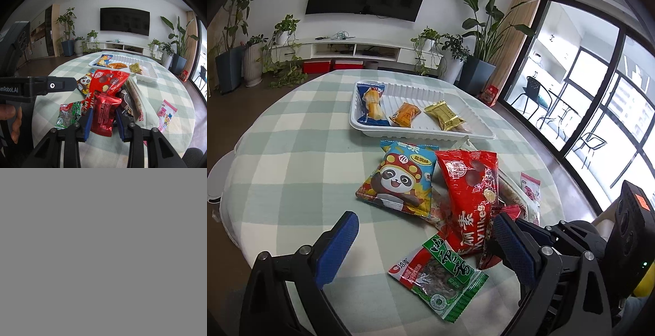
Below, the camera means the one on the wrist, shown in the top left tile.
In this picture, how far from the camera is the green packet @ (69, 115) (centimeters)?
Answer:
~14.2 cm.
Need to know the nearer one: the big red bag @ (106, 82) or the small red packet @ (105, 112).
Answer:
The small red packet.
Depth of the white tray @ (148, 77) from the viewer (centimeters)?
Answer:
~23.2 cm.
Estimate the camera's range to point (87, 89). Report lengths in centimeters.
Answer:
~19.2 cm.
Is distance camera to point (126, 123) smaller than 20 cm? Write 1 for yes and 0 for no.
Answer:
1
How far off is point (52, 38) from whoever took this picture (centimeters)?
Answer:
~190.9 cm.
